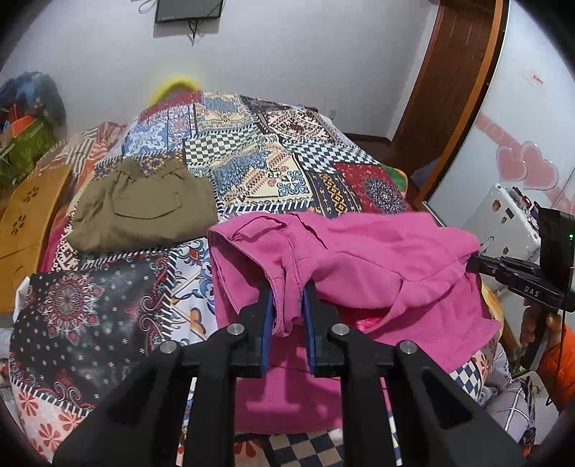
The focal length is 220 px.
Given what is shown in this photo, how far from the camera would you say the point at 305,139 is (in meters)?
0.526

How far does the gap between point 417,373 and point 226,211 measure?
0.296 meters

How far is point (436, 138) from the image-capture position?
1.590m

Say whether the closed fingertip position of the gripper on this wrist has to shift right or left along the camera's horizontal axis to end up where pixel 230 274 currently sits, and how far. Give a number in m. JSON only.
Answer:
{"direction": "left", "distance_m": 0.038}

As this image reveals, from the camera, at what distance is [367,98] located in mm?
1733

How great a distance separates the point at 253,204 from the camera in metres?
0.326

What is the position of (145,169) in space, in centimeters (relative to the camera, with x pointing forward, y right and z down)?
(41.7, -33.1, -14.3)

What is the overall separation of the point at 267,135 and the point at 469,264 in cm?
47.0

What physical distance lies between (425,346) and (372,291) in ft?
0.341

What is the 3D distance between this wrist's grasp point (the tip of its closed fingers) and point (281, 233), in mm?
35

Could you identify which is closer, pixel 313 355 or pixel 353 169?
pixel 313 355

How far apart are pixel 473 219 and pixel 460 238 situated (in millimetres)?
878

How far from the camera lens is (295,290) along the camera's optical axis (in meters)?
0.107

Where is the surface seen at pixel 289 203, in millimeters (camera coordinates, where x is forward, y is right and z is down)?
(347, 0, -45)

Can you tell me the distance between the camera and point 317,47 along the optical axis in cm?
121.1

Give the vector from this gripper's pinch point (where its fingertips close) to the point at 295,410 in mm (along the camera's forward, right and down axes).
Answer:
(5, 6, 110)

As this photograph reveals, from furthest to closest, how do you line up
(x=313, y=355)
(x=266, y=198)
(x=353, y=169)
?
1. (x=353, y=169)
2. (x=266, y=198)
3. (x=313, y=355)

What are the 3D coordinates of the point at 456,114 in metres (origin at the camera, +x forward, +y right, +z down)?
(1.304, 1.470, -1.030)

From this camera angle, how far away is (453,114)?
1.338 meters

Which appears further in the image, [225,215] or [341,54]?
[341,54]

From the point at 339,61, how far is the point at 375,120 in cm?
83.4

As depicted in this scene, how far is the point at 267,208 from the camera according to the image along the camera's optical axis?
332 mm

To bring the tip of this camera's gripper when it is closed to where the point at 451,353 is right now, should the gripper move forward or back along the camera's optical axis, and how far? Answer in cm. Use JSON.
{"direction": "forward", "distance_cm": 2.0}

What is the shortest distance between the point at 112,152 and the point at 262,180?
47.9 centimetres

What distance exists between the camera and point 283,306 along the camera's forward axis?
0.102 metres

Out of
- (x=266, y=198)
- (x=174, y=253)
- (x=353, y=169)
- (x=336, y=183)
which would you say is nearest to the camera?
(x=174, y=253)
